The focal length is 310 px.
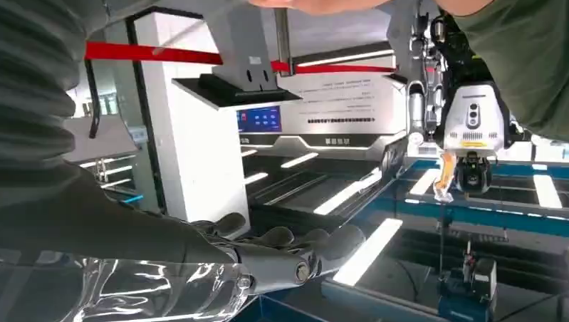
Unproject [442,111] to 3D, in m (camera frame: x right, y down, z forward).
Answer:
(0.873, -0.274, 1.697)

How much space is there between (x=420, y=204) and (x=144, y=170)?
343.9cm

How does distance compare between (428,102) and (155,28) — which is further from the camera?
(155,28)

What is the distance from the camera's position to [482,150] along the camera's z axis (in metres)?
1.598

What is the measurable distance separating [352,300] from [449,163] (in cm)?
133.5

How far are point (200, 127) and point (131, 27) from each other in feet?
4.322

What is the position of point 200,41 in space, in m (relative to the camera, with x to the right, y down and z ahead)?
(-0.953, -1.352, 3.465)

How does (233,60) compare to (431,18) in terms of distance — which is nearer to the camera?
(233,60)

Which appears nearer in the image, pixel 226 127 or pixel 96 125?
pixel 96 125

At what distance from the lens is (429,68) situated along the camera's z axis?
5.876 feet

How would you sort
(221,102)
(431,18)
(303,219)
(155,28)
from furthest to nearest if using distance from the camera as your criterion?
(303,219) > (155,28) > (431,18) > (221,102)

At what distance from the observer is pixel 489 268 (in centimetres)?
171.2

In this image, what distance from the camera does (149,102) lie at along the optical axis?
3378 millimetres

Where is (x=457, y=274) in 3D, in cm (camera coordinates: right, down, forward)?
(109.6, 72.1, 194.3)

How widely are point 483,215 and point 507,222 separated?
0.226 m

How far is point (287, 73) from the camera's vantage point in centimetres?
179.9

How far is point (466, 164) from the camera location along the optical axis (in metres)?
1.787

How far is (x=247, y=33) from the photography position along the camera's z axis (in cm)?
122.9

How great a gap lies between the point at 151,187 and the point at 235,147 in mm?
1115

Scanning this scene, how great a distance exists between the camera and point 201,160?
3.498 m

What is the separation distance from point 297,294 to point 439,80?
6.549 ft

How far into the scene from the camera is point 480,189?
1.764 m

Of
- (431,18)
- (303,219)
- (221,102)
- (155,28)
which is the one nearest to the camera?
(221,102)
